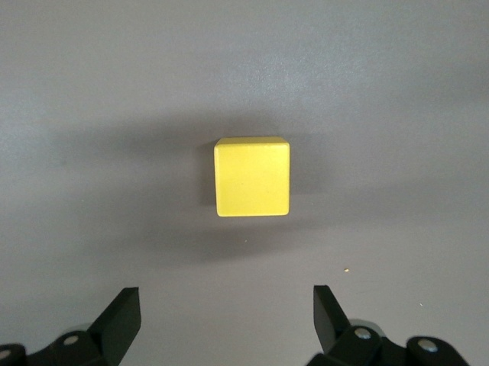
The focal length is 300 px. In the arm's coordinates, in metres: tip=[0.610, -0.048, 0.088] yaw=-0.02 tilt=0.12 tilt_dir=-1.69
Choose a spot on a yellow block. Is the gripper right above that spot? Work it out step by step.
Yellow block: at (252, 165)
Going straight down, the gripper lands at: (233, 228)
Error right in the picture ≈ 0.016 m
Error up in the picture ≈ 0.062 m
Picture right, in the arm's axes = (cos(yaw), sin(yaw)) = (cos(-0.02), sin(-0.02)) = (1.000, -0.020)
Picture up, in the arm's axes = (-sin(yaw), cos(yaw)) = (0.020, 1.000)
Move = error right × picture right + error up × picture up = 0.016 × (1.000, -0.020) + 0.062 × (0.020, 1.000) = (0.017, 0.062) m
Target = tip + move = (0.610, -0.048) + (0.017, 0.062) = (0.627, 0.014) m
Distance to move = √(0.017² + 0.062²) = 0.064 m
Lined up (within 0.02 m)? 0.064 ≥ 0.02, so no
